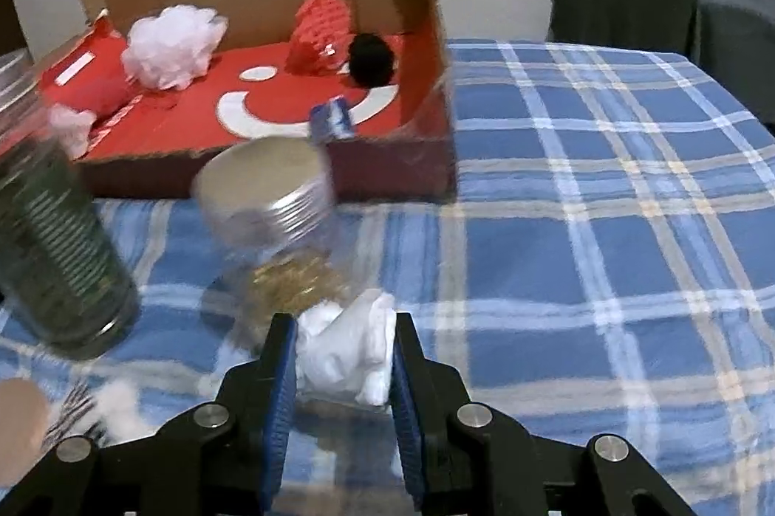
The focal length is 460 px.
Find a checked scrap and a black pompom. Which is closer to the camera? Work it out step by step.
Checked scrap: pixel (75, 415), depth ~ 14.1 cm
Black pompom: pixel (372, 57), depth ~ 31.7 cm
Depths: 14.1 < 31.7
Closer: checked scrap
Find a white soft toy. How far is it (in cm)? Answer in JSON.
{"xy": [349, 346], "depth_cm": 11.2}
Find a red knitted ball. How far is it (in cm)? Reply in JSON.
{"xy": [319, 39], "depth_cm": 34.6}
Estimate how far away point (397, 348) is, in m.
0.106
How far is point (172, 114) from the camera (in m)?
0.340
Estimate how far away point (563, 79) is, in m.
0.324
